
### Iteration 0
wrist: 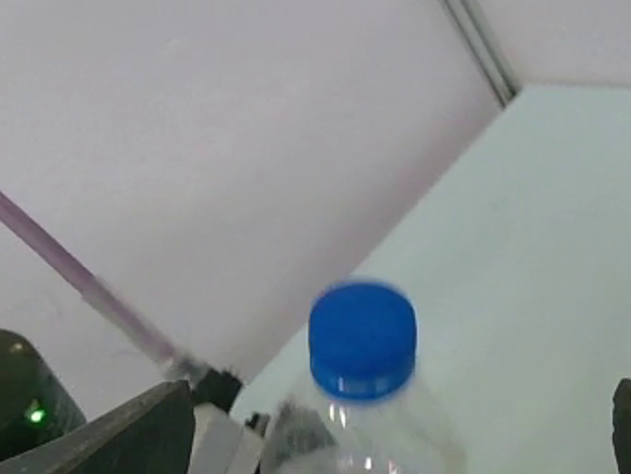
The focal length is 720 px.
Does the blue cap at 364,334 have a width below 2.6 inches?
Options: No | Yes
Yes

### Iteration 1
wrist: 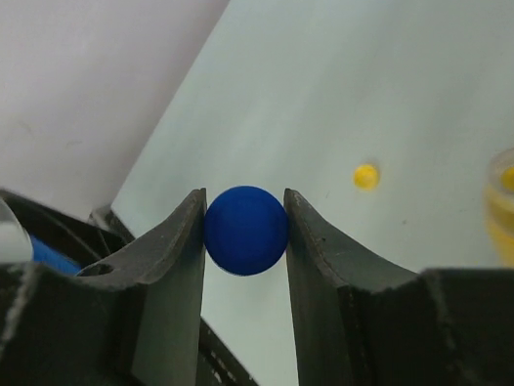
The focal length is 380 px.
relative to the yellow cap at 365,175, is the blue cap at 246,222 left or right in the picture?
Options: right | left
left
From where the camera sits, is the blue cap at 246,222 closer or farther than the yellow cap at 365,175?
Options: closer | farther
closer
